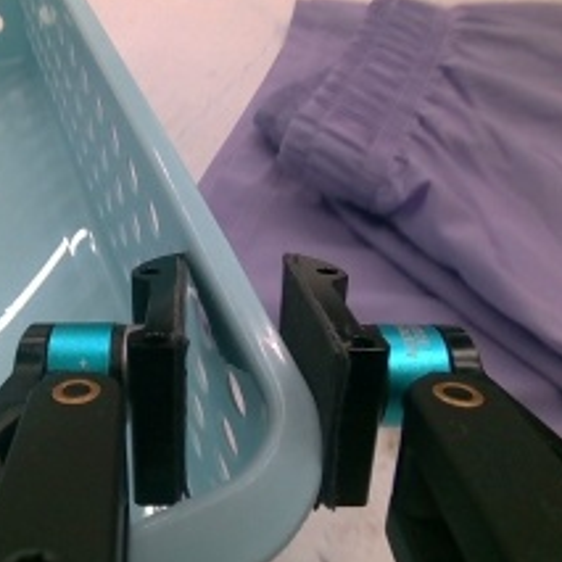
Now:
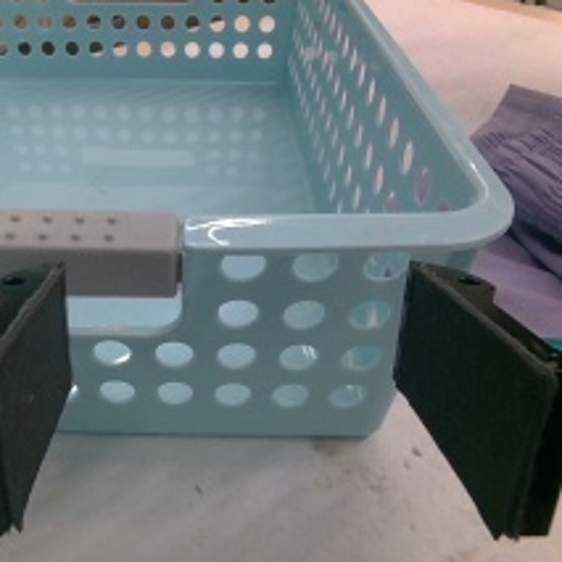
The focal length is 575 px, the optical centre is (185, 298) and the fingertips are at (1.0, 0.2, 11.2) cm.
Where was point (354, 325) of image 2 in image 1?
[174, 544]
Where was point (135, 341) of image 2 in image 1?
out of view
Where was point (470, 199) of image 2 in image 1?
[265, 427]
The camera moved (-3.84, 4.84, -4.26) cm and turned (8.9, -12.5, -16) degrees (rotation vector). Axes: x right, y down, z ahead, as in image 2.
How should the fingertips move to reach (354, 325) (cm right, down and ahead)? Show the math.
Same point in image 1: (174, 544)
Lens distortion: small
With the camera's turn undone = (174, 544) rotated by (-8.9, 12.5, 16) degrees = (216, 663)
Shift in y = 663 − 325 = 338 px
Pixels from centre = 663 − 298 = 365 px
Depth = (focal length × move down − pixels from centre × move ahead) ÷ shift = (575 × 4.84 − 365 × (-4.26)) ÷ 338 = (2783 − (-1554.9)) ÷ 338 = 4337.9 ÷ 338 = 12.8 cm
Right of the camera = (x − centre x) × depth ÷ focal length = (354 − 185) × 12.8 ÷ 575 = 3.8 cm
Down from the camera = (y − centre y) × depth ÷ focal length = (325 − 298) × 12.8 ÷ 575 = 0.6 cm
Offset = (right, down, depth) − fingertips = (3.8, 0.6, 12.8) − (1.0, 0.2, 11.2) = (2.8, 0.4, 1.6) cm
If I closed now, would that point be between the fingertips? maybe
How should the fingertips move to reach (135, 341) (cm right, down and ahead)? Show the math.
Same point in image 1: out of view, so can't triangulate
Depth ≈ 13.4 cm
Right of the camera = (x − centre x) × depth ÷ focal length = (135 − 185) × 13.4 ÷ 575 = -1.2 cm
Down from the camera = (y − centre y) × depth ÷ focal length = (341 − 298) × 13.4 ÷ 575 = 1.0 cm
Offset = (right, down, depth) − fingertips = (-1.2, 1.0, 13.4) − (1.0, 0.2, 11.2) = (-2.2, 0.8, 2.2) cm
If I closed now, would that point be between the fingertips? no
